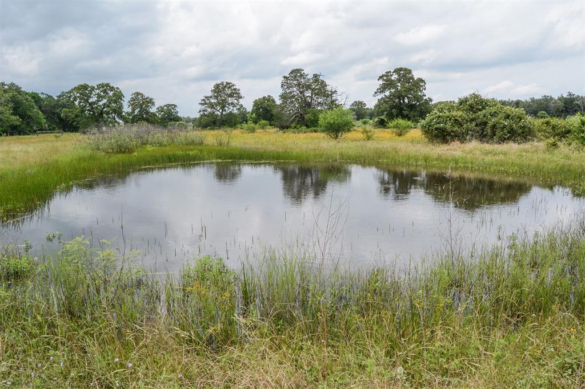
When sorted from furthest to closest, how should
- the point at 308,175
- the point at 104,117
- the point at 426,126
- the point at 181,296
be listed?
the point at 104,117, the point at 426,126, the point at 308,175, the point at 181,296

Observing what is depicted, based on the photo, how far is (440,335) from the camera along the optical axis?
140 inches

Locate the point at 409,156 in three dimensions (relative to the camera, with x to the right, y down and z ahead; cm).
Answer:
(678, -219, 2167)

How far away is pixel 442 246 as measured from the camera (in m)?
7.37

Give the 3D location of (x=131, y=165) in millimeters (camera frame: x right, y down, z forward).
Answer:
(-8059, -1469, 18734)

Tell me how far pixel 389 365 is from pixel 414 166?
18285 mm

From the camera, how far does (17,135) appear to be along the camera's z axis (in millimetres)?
46344

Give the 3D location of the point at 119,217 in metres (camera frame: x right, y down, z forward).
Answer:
(-4.38, 0.57, 9.48)

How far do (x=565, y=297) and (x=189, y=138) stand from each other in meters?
24.9

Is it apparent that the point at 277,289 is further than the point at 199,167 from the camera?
No

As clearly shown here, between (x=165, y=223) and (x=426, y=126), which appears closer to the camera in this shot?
(x=165, y=223)

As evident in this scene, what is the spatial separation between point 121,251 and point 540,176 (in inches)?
645

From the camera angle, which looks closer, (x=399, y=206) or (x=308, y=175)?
(x=399, y=206)

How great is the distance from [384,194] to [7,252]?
34.0ft

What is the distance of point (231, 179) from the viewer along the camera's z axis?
52.6 ft

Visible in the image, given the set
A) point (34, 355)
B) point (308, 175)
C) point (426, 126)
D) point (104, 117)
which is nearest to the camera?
point (34, 355)

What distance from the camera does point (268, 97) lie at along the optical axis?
218ft

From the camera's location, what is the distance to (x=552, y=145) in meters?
20.0

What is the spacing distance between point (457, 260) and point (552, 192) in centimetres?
975

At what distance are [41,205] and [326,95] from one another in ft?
166

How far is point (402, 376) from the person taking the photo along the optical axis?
2.95 meters

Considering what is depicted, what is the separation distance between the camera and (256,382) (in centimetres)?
296

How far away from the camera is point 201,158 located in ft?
73.8
